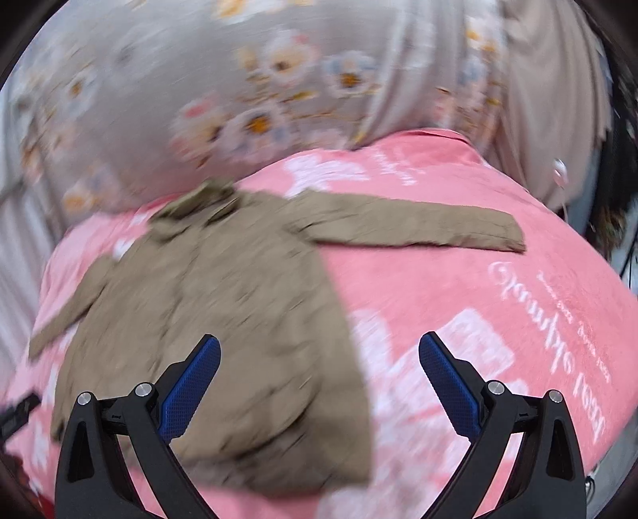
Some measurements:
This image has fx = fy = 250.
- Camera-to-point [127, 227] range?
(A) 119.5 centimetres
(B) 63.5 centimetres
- (B) 63.5 centimetres
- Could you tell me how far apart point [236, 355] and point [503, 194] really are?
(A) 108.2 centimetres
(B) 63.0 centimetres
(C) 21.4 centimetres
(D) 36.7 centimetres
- (B) 63.0 centimetres
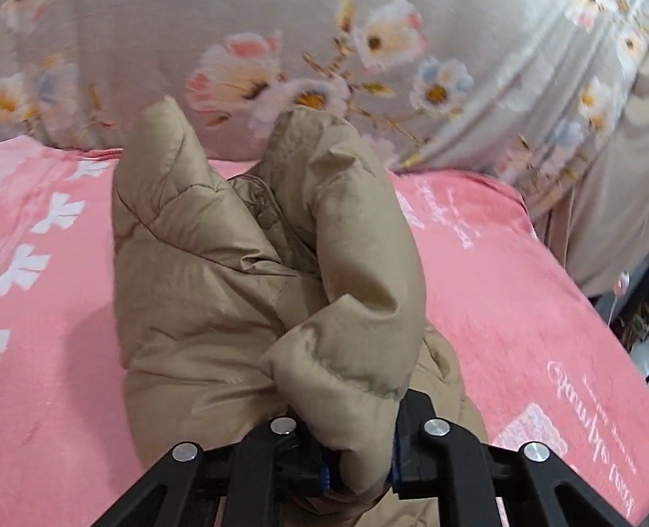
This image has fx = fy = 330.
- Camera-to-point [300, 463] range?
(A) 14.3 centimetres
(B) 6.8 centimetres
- (B) 6.8 centimetres
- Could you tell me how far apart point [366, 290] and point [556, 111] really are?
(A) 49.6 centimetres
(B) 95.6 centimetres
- (B) 95.6 centimetres
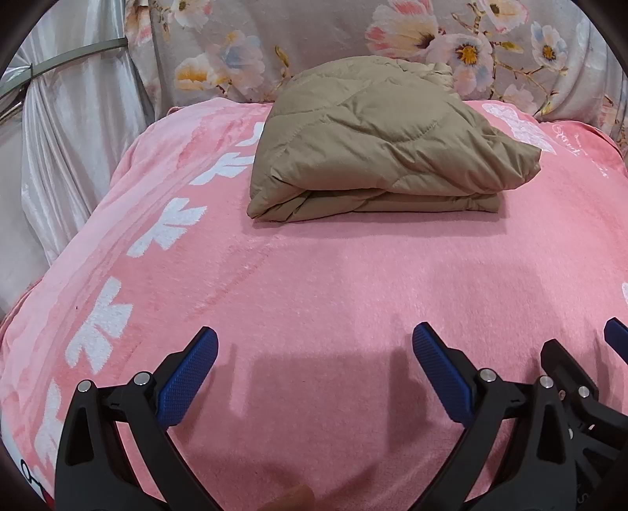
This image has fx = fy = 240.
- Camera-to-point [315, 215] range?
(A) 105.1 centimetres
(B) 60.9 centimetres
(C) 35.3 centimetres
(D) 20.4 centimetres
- (D) 20.4 centimetres
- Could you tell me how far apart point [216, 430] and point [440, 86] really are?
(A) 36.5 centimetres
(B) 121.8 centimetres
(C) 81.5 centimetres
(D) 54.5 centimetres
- (A) 36.5 centimetres
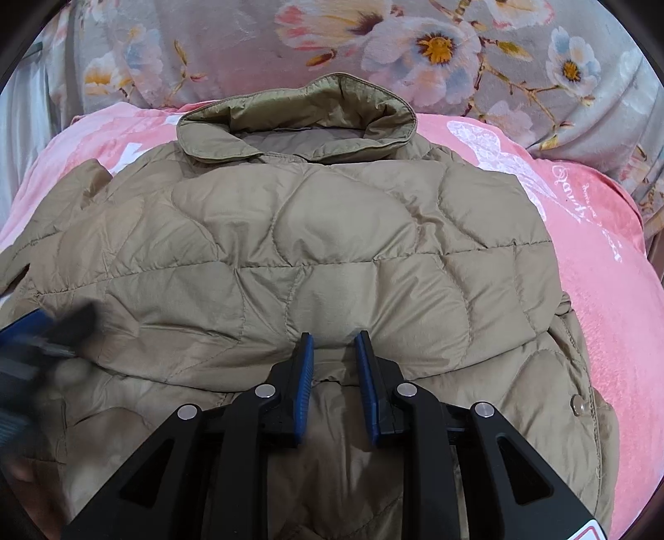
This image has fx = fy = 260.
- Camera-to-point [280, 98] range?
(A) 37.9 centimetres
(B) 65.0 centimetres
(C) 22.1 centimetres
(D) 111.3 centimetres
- (C) 22.1 centimetres
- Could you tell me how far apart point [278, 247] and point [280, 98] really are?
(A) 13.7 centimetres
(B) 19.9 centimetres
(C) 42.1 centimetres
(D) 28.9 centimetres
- (B) 19.9 centimetres
